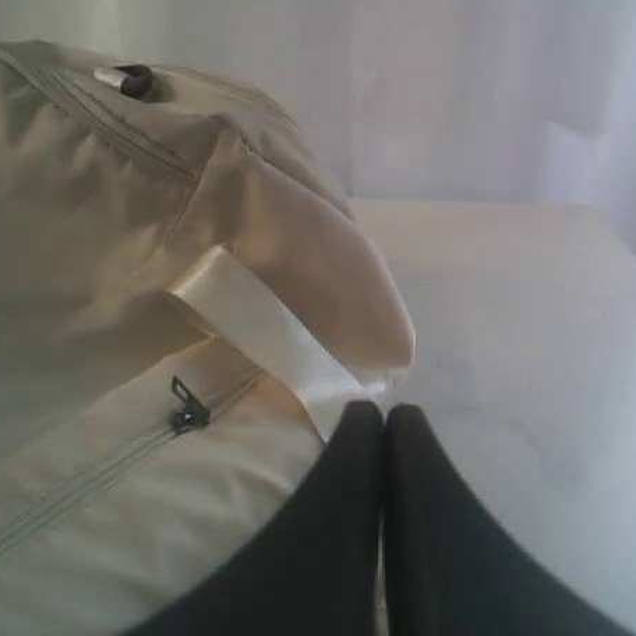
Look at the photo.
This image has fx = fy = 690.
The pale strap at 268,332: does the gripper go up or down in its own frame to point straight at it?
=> For pointing at the pale strap at 268,332, the required vertical shift in the gripper's own frame is down.
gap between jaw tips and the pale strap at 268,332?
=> approx 8.8 inches
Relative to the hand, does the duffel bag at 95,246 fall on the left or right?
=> Left, judging by the image.
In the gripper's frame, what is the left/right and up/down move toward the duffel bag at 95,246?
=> The gripper should go 6.0 inches to the left and 1.8 inches down.
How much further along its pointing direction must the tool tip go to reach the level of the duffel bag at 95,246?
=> The duffel bag at 95,246: 10.1 inches.
